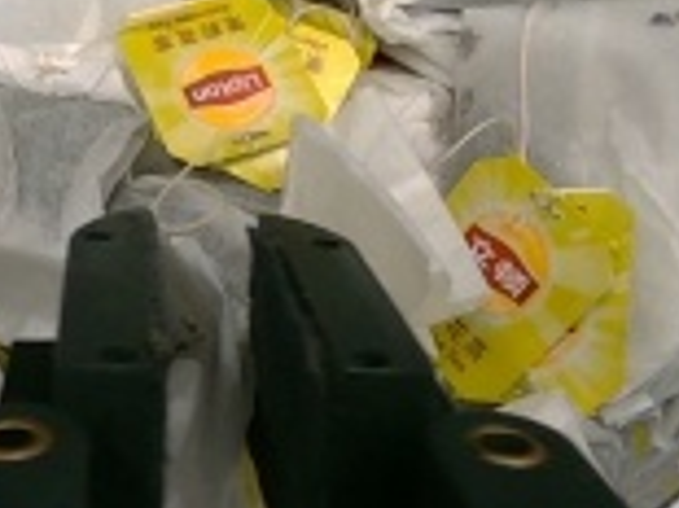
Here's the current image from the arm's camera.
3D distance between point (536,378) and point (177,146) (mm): 64
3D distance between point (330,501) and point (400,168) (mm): 58
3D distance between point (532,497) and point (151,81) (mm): 105
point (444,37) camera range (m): 0.17
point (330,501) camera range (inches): 3
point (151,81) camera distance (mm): 154
